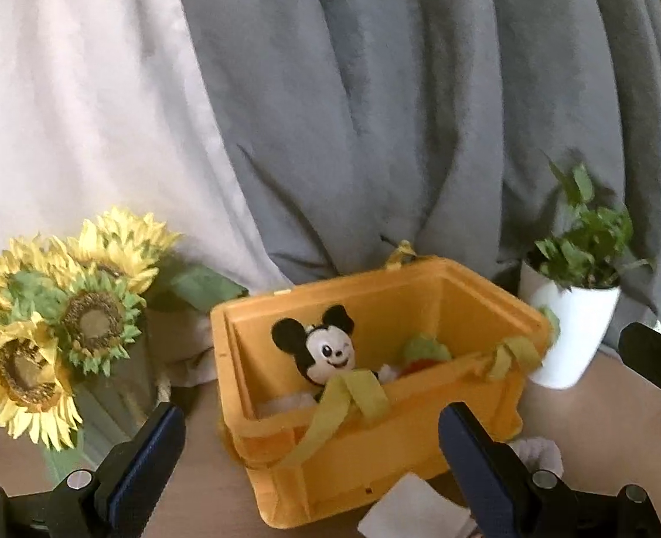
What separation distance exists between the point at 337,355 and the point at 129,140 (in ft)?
1.005

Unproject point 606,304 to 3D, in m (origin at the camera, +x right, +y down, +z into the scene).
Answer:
(0.316, 0.030, 0.321)

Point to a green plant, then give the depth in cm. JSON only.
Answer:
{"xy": [571, 320], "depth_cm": 33.8}

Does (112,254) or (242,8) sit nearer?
(112,254)

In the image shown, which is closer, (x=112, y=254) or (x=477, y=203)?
(x=112, y=254)

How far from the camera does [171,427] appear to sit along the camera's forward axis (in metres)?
0.089

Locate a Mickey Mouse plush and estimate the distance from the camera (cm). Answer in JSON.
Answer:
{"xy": [325, 350], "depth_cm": 34.8}

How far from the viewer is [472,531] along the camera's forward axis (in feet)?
0.772

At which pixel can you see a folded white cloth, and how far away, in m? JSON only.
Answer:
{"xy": [415, 525], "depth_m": 0.243}

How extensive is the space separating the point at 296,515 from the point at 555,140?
515mm

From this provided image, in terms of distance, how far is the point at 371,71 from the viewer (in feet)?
1.120

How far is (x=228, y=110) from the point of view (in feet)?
1.263

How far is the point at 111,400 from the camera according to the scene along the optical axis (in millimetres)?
243

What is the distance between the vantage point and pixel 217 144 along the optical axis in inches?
16.09

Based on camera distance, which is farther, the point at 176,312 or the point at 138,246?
the point at 176,312

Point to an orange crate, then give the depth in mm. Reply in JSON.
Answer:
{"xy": [374, 455], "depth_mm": 265}

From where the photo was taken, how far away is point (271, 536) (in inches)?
9.81

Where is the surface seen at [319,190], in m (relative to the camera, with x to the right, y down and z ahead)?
(-0.012, -0.085, 0.386)

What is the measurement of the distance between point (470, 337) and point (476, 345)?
0.013 meters

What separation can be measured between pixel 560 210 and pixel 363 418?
43.0 cm

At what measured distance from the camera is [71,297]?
195 millimetres
